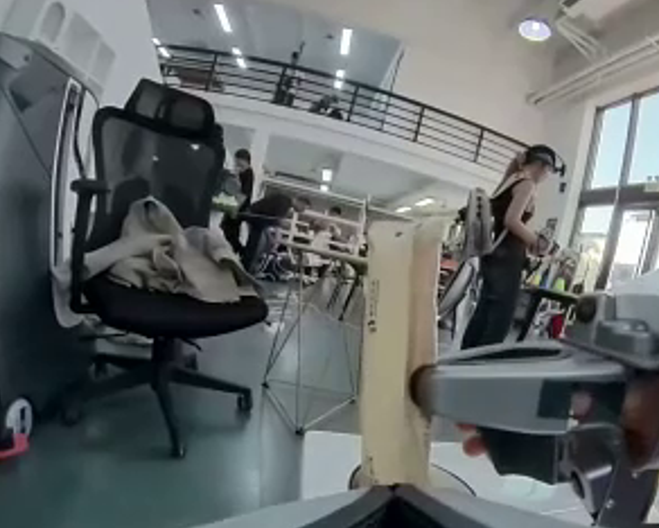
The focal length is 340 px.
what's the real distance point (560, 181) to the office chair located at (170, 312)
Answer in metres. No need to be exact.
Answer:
~6.02 m
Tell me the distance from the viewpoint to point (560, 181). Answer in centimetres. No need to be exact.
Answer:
~490 cm
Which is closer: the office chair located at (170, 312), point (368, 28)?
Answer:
the office chair located at (170, 312)
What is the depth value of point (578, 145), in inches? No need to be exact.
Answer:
~181 in
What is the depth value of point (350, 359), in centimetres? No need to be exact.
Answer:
~209 cm
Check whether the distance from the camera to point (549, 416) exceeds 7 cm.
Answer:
yes
